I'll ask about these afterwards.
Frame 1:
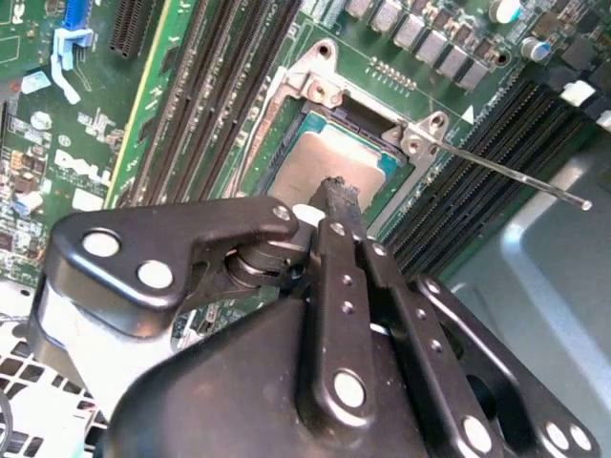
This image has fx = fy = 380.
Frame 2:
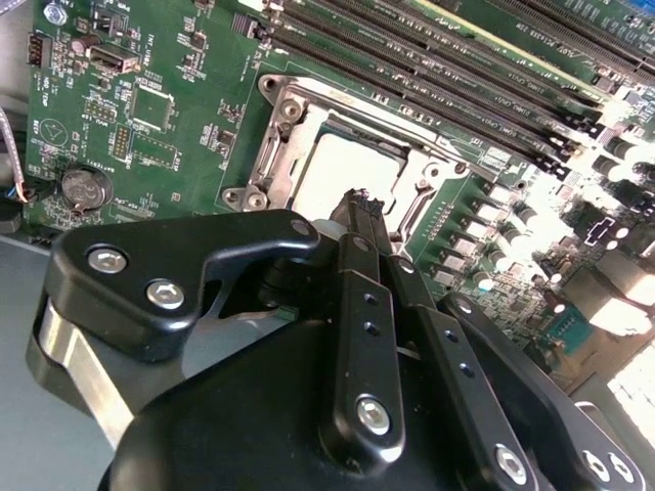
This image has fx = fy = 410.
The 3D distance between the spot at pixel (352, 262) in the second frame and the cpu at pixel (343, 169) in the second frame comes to 3.1 in.
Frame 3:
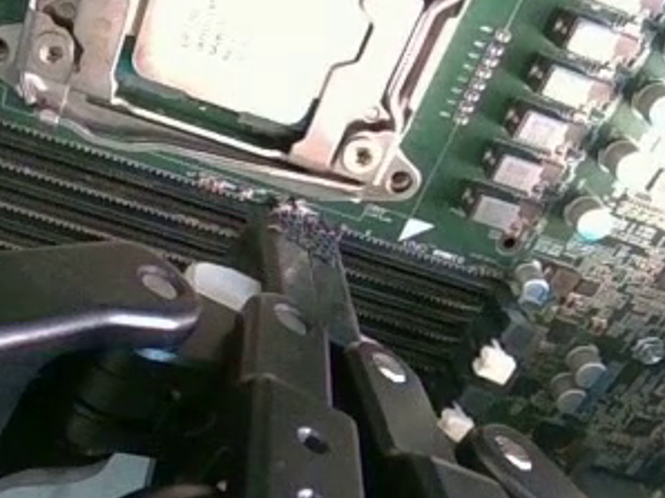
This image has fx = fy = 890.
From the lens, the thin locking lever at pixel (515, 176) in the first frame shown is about 4.6 in away.
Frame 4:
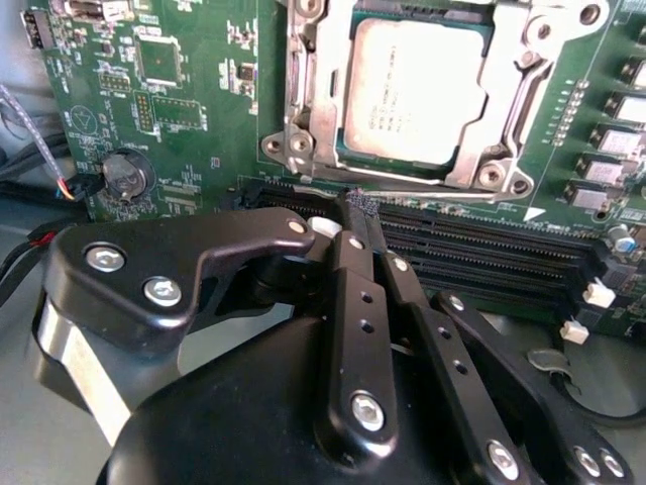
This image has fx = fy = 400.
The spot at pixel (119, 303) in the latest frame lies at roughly 2.6 in from the camera.
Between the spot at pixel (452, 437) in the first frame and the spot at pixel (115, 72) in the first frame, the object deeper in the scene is the spot at pixel (115, 72) in the first frame.
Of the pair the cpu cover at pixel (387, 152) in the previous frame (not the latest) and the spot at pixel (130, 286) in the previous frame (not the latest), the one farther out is the cpu cover at pixel (387, 152) in the previous frame (not the latest).
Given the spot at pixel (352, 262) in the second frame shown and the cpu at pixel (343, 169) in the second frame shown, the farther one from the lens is the cpu at pixel (343, 169) in the second frame shown.
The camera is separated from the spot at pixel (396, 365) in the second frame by 3.1 in.
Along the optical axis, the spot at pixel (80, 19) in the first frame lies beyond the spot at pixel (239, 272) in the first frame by 1.0 in.
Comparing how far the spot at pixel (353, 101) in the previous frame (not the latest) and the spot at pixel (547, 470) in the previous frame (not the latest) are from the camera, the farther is the spot at pixel (353, 101) in the previous frame (not the latest).
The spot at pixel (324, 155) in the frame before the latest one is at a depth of 7.7 in.
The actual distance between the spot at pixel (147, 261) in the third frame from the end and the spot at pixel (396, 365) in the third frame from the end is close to 2.0 in.
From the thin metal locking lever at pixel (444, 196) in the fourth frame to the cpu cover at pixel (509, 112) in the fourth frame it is 1.4 in.
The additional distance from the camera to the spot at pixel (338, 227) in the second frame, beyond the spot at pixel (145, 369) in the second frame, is 2.9 in.
